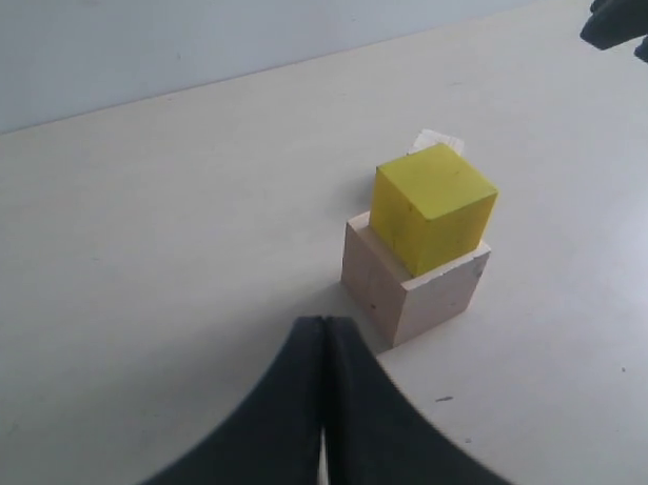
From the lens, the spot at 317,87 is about 66.9 cm away.
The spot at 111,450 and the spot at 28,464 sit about 5.2 cm from each other.
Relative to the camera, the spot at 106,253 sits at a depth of 47.2 cm.
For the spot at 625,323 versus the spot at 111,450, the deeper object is the spot at 625,323.
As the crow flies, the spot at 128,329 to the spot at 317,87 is 39.7 cm.
